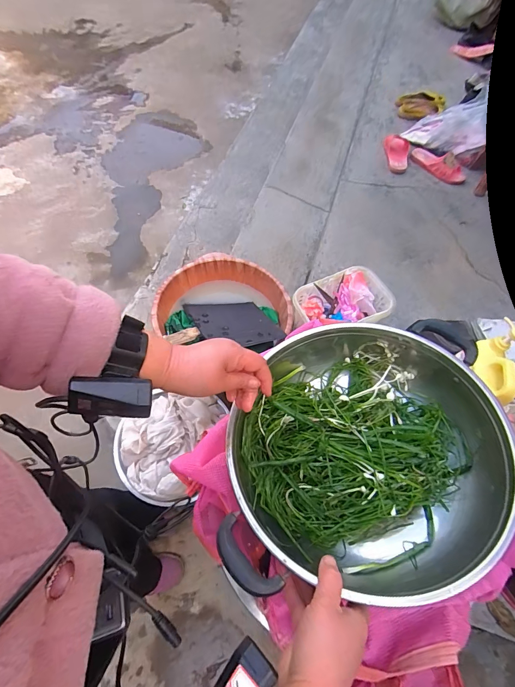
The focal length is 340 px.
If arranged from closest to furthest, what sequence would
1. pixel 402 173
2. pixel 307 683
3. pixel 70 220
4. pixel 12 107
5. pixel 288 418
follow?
pixel 307 683 < pixel 288 418 < pixel 402 173 < pixel 70 220 < pixel 12 107

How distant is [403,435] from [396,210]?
975 millimetres

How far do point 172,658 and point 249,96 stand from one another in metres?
2.972

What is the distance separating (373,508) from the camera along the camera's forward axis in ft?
1.370

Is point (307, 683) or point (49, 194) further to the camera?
point (49, 194)

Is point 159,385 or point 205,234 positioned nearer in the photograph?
point 159,385

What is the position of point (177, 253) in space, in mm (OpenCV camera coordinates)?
(-338, -377, 1417)

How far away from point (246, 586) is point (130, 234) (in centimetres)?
168.3

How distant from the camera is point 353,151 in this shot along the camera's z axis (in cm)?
137.9

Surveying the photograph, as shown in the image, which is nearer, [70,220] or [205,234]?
[205,234]

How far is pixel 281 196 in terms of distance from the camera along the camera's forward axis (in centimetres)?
142.2

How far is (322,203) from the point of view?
4.484 feet

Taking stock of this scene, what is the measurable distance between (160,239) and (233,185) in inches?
17.43

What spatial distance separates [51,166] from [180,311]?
155.8cm

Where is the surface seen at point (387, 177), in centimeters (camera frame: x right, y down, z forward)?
(48.2, -61.6, 125.4)

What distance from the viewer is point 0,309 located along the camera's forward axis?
0.255 m

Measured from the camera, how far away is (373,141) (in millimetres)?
1382

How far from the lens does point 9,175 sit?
1763 mm

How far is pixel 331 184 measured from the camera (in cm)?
137.0

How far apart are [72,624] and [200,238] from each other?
1416 mm

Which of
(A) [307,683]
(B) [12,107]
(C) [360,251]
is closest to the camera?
(A) [307,683]

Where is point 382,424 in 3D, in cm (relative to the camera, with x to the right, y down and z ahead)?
(17.9, 11.6, 48.3)

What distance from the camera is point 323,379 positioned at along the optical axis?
55.1 cm
